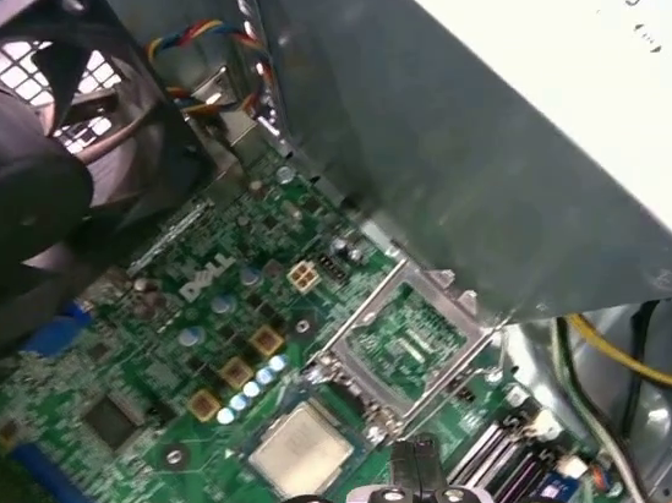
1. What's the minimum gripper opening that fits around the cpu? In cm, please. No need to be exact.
About 4 centimeters
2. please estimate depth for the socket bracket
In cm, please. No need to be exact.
About 22 centimeters
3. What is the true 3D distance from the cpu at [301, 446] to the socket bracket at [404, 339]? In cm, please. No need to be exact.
About 6 centimeters
